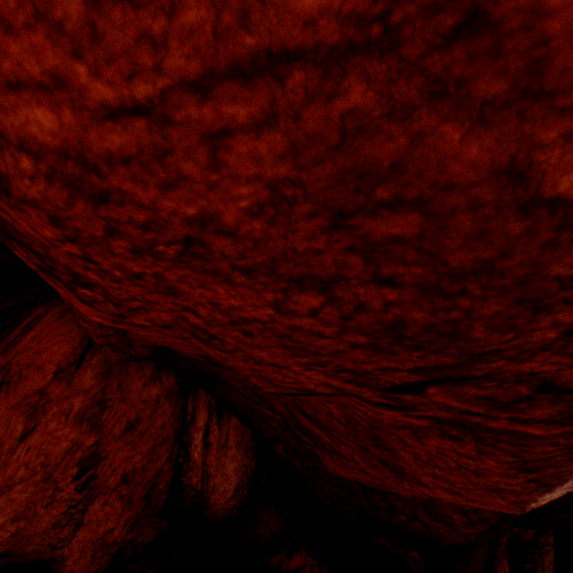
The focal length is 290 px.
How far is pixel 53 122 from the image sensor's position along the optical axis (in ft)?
3.48

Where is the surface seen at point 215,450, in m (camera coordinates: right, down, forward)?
(-1.57, 3.63, 6.33)

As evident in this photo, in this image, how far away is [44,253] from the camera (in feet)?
5.39

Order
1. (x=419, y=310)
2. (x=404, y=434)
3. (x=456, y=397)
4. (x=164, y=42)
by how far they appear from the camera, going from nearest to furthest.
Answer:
(x=164, y=42), (x=419, y=310), (x=456, y=397), (x=404, y=434)

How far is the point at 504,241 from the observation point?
1074 mm

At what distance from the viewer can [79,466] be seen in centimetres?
518

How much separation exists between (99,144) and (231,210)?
1.77ft

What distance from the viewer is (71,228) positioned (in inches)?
53.4

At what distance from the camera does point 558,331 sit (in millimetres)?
1328

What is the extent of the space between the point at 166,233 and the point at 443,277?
1.23 meters

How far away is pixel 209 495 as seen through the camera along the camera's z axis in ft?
20.5

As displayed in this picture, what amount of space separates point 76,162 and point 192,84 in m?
0.59

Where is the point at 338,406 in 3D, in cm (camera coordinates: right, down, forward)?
(53, 121, 291)

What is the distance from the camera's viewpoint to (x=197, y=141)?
1.02 meters

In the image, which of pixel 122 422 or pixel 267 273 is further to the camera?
pixel 122 422

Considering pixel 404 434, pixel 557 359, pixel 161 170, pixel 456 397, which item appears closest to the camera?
pixel 161 170

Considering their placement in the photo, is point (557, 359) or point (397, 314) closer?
point (397, 314)

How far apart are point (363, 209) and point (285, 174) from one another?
1.07 ft

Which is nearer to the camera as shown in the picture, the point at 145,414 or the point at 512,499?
the point at 512,499

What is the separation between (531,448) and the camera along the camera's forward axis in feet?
6.69

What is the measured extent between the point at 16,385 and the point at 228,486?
4.59 m

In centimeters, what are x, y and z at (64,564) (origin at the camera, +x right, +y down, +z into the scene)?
(-389, 489, 504)

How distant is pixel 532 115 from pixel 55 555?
329 inches
